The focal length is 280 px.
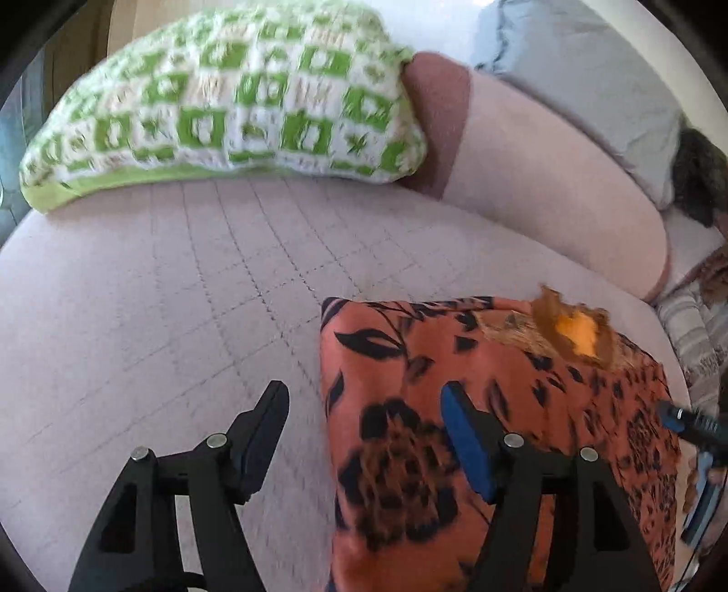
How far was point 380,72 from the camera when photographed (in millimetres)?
208

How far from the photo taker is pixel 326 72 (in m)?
0.196

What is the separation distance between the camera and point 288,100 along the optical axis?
0.659ft

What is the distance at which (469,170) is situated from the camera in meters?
0.367

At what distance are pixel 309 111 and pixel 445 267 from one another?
19.9cm

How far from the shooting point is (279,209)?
0.791 feet

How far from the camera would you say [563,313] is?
0.850 feet

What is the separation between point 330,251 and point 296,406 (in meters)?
0.127

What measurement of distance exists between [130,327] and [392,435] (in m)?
0.182

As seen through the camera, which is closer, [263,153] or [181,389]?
[181,389]

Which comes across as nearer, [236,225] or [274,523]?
[274,523]

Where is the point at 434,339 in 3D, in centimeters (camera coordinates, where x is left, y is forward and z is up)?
(-4.7, 18.6, -1.9)

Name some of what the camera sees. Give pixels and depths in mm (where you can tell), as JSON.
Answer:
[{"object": "pale back cushion", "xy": [546, 182], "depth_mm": 359}, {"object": "grey pillow", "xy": [592, 82]}, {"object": "bare quilted sofa seat", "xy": [159, 283], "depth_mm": 167}, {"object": "orange floral garment", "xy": [478, 392], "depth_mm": 164}]

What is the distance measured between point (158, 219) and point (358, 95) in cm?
22.4

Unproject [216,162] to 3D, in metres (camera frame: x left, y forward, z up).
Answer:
(0.151, 0.228, 0.151)

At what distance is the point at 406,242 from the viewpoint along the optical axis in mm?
257

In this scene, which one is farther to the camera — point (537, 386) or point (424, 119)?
point (424, 119)

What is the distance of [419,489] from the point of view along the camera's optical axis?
12.3 cm
